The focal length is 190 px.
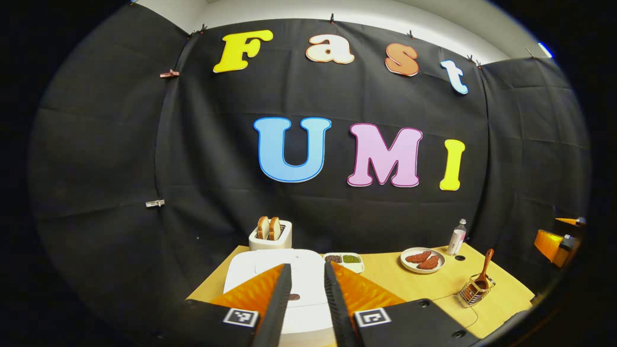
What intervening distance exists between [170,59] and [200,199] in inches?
34.97

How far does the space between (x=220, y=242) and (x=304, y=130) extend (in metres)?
0.71

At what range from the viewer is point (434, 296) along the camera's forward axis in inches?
13.98

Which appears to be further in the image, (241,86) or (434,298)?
(241,86)

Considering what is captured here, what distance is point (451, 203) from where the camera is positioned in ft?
2.46

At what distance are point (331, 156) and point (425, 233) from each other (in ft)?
2.13

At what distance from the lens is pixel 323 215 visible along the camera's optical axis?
79.9 centimetres

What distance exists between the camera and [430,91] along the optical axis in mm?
745

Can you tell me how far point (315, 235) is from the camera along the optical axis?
80.3 centimetres

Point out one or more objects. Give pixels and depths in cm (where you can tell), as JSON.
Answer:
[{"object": "wire chopstick holder", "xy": [475, 291]}, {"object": "small bottle", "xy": [458, 237], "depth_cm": 58.0}, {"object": "plate", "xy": [423, 259], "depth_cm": 57.8}, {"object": "wooden desk", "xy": [399, 283], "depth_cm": 48.2}, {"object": "white toaster", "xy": [272, 244]}, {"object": "white rice cooker", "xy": [307, 280]}]

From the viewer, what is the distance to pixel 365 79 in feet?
2.45

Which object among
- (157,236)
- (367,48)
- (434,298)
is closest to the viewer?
(434,298)

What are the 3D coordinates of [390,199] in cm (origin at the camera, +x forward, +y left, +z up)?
(80.1, -37.4, -13.5)

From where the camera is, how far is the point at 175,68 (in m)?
0.69

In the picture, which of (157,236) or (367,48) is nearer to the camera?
(157,236)

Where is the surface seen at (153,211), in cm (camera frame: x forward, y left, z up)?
(63.5, 70.9, -19.0)

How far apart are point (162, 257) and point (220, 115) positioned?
0.83 meters

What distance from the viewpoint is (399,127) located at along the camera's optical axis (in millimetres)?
766
